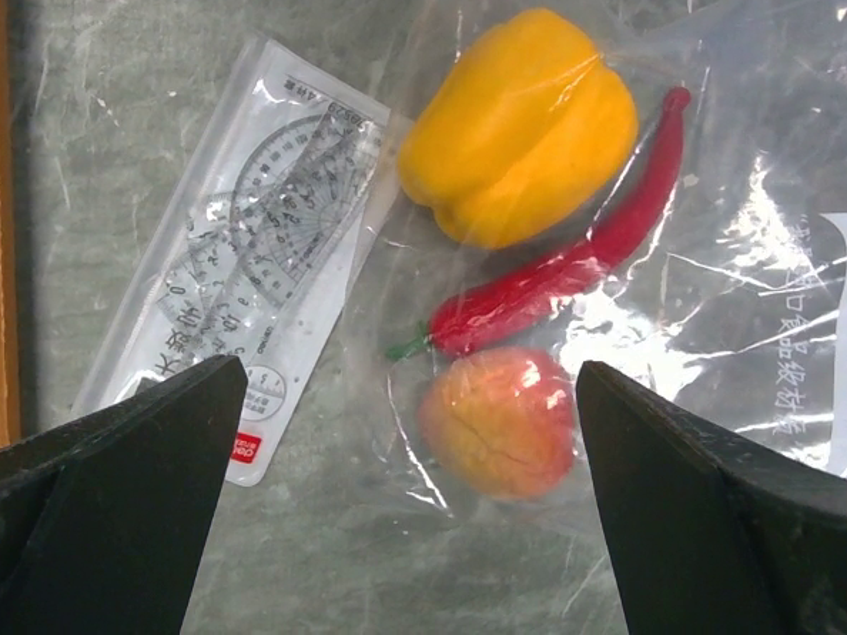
[request] If you scatter-plot the objects' pixel coordinates on matplotlib's default y-up axes without inverting them, which of the pepper @ column 521, row 139 or the peach is plotted higher?
[reply] The peach
[request] With y measured upward from the image's bottom edge, is the y of the peach less than the y of the pepper @ column 521, row 139?
[reply] Yes
